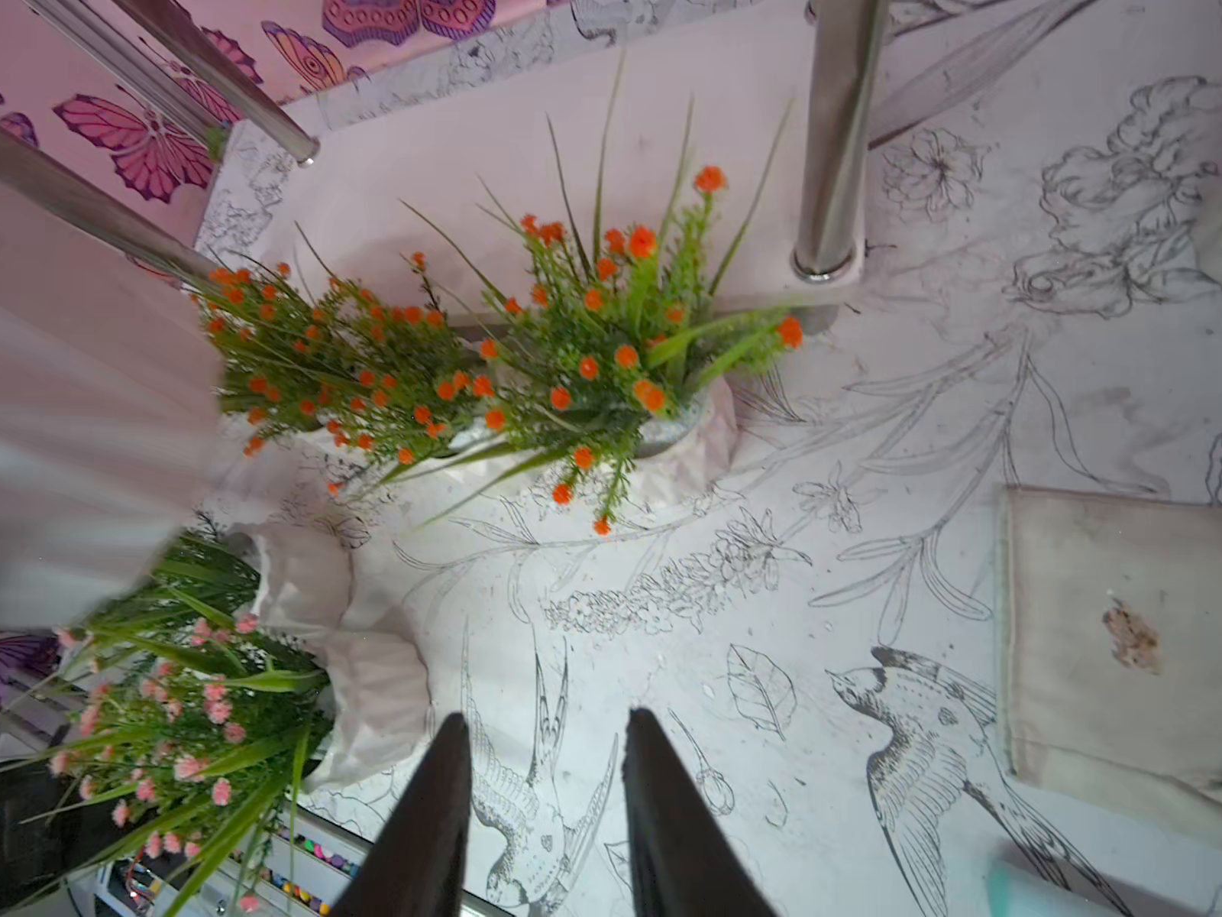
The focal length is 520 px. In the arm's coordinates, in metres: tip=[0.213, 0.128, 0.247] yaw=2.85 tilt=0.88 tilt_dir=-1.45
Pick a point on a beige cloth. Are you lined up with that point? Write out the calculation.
Beige cloth: pixel (1146, 590)
Where the gripper would land if lowered vertically: (727, 669)
Offset right in the picture ~ 0.187 m
Offset up in the picture ~ 0.037 m
Picture right, in the arm's axes = (cos(yaw), sin(yaw)) = (cos(2.85), sin(2.85)) = (-0.958, 0.287)
Picture up, in the arm's axes = (-sin(yaw), cos(yaw)) = (-0.287, -0.958)
Move = offset right * picture right + offset up * picture up = 0.187 * (-0.958, 0.287) + 0.037 * (-0.287, -0.958) = (-0.190, 0.018) m
Goal = tip + move = (0.213, 0.128) + (-0.190, 0.018) = (0.023, 0.146) m
Length of the move = sqrt((-0.190)**2 + 0.018**2) = 0.191 m
Lined up (within 0.02 m)? 0.191 >= 0.02, so no
